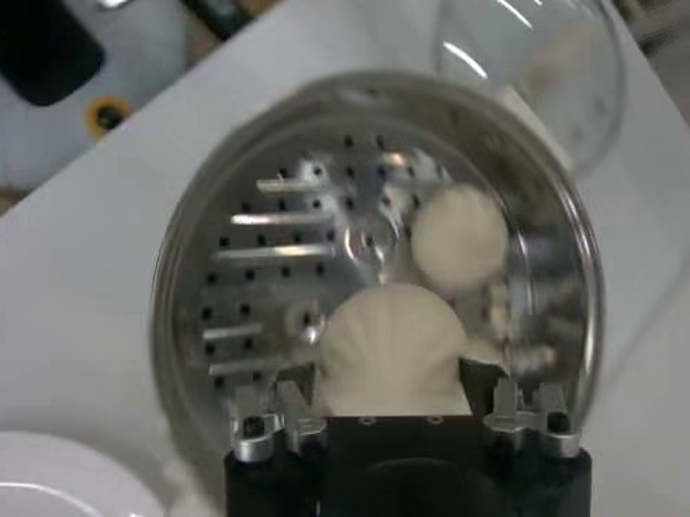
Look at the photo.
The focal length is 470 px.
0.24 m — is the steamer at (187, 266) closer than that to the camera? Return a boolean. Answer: False
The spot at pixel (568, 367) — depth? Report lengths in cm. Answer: 30.6 cm
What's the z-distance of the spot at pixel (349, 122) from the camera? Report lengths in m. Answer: 0.337 m
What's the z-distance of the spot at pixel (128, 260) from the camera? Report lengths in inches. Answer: 17.0 in
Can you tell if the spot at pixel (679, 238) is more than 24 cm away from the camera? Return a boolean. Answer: True
